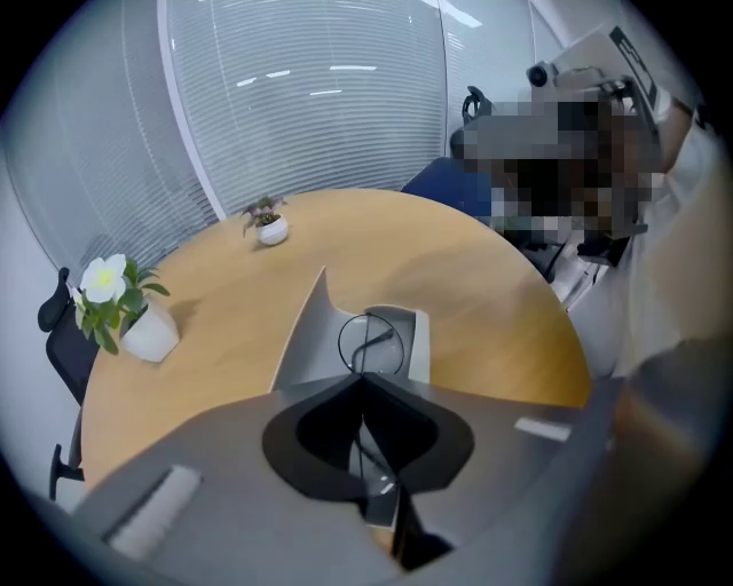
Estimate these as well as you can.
Query: Which is at less depth: the spot at <375, 150> or the spot at <385, 280>?
Result: The spot at <385, 280>.
Query: Depth reading at the spot at <223, 234>? Report lengths in mm.
Result: 413mm.
Query: Which one is closer to the lens, the spot at <471, 326> or the spot at <227, 167>, in this image?
Result: The spot at <471, 326>.
Query: The spot at <386, 350>: more than 84mm from the lens or not? Answer yes or no.
Result: Yes.
Query: How far from the camera would you say the spot at <502, 375> is? Report lengths in mm.
Result: 116mm.
Query: need distance the spot at <471, 326> to the spot at <386, 350>
Report lengths in mm.
Result: 89mm.
Query: Now find how far the spot at <385, 280> is from the spot at <227, 167>. Report lengths in mm.
Result: 712mm.
